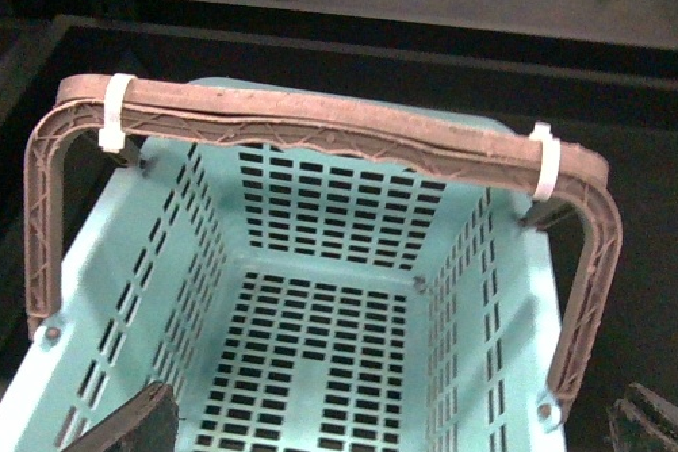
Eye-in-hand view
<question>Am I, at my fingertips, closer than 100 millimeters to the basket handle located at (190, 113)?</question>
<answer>no</answer>
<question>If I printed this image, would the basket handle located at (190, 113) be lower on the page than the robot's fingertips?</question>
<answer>no</answer>
